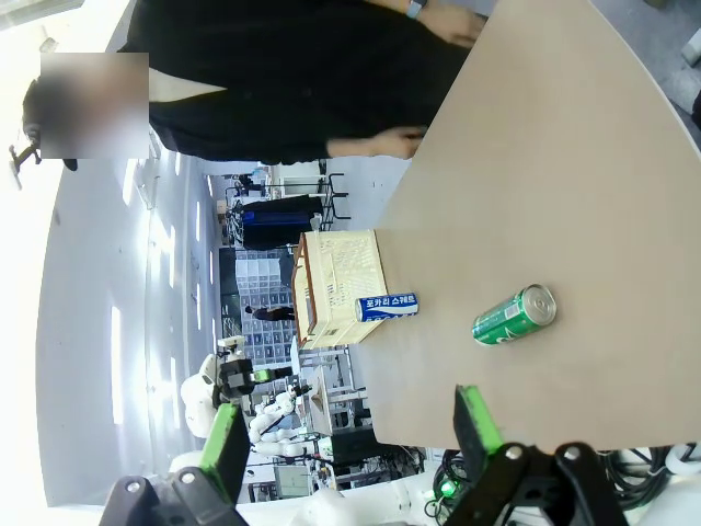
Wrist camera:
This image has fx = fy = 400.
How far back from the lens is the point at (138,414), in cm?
Its depth is about 326.7cm.

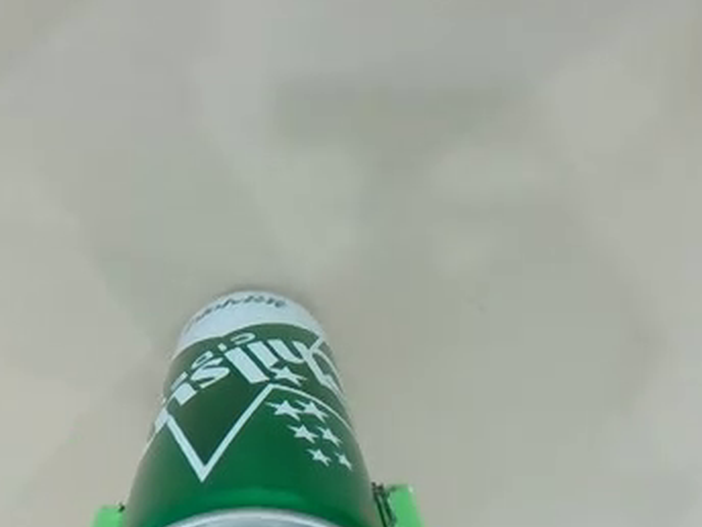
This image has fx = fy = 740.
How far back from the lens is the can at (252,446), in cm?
Its depth is about 13.0cm.

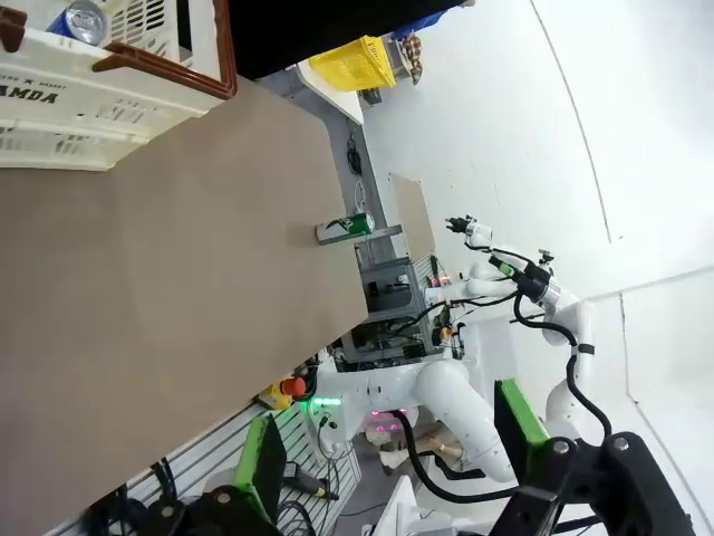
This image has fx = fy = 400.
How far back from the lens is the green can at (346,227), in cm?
Its depth is about 92.2cm.

